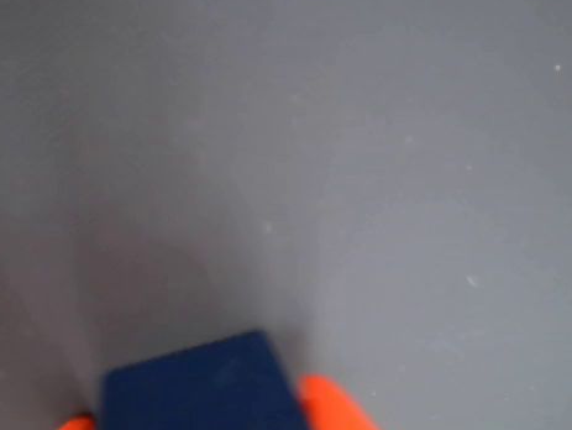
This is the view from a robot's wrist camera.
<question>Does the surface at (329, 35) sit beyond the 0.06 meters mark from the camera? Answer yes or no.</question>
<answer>yes</answer>
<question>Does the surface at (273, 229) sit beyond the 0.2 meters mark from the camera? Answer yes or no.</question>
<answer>no</answer>
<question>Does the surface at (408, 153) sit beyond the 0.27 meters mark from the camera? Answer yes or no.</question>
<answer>no</answer>
